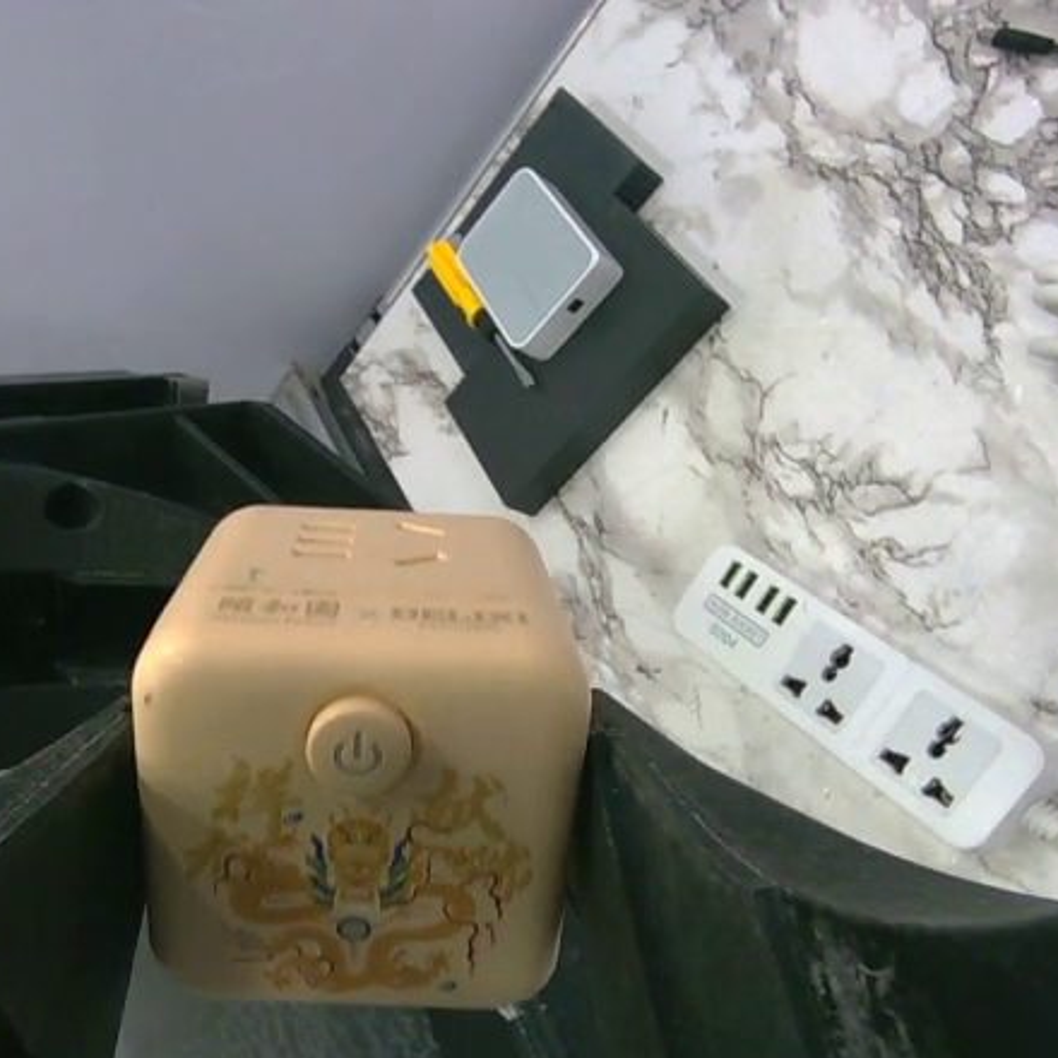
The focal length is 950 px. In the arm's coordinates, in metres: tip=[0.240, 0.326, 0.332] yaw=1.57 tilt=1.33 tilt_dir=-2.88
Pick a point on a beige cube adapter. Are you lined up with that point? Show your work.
Beige cube adapter: at (364, 696)
Going straight down, the gripper lands at: (974, 818)
Offset right in the picture ≈ 0.029 m, after correcting for the viewing angle (in raw pixels, the point is left of the landing spot)
Offset up in the picture ≈ -0.007 m, after correcting for the viewing angle (in raw pixels, the point is above the landing spot)
Picture right, in the arm's axes = (cos(yaw), sin(yaw)) = (cos(1.57), sin(1.57)) = (0.001, 1.000)
Picture up, in the arm's axes = (-sin(yaw), cos(yaw)) = (-1.000, 0.001)
Move = offset right × picture right + offset up × picture up = 0.029 × (0.001, 1.000) + (-0.007) × (-1.000, 0.001) = (0.007, 0.029) m
New position = tip + move = (0.240, 0.326) + (0.007, 0.029) = (0.247, 0.355) m
Distance to move = √(0.007² + 0.029²) = 0.030 m
Lined up (within 0.02 m)? 0.030 ≥ 0.02, so no
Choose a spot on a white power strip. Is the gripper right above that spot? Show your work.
White power strip: at (931, 746)
Going straight down, the gripper lands at: (974, 818)
Offset right in the picture ≈ -0.009 m
Offset up in the picture ≈ 0.027 m
Picture right, in the arm's axes = (cos(yaw), sin(yaw)) = (cos(1.57), sin(1.57)) = (0.001, 1.000)
Picture up, in the arm's axes = (-sin(yaw), cos(yaw)) = (-1.000, 0.001)
Move = offset right × picture right + offset up × picture up = -0.009 × (0.001, 1.000) + 0.027 × (-1.000, 0.001) = (-0.027, -0.009) m
New position = tip + move = (0.240, 0.326) + (-0.027, -0.009) = (0.213, 0.317) m
Distance to move = √((-0.027)² + (-0.009)²) = 0.028 m
Lined up (within 0.02 m)? 0.028 ≥ 0.02, so no
